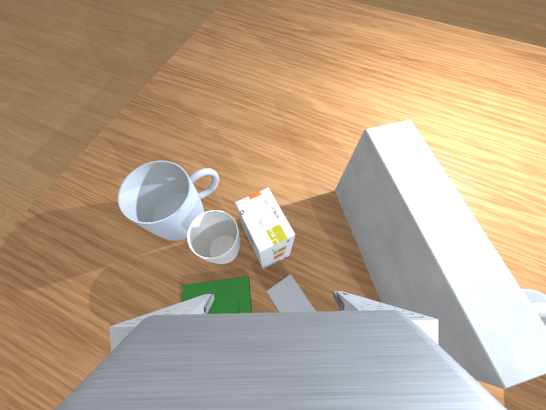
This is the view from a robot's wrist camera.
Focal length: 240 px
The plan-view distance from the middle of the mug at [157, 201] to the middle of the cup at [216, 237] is 86 mm.
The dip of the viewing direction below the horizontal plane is 66°.
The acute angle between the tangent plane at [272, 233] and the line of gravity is 90°.
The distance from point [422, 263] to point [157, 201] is 337 mm.
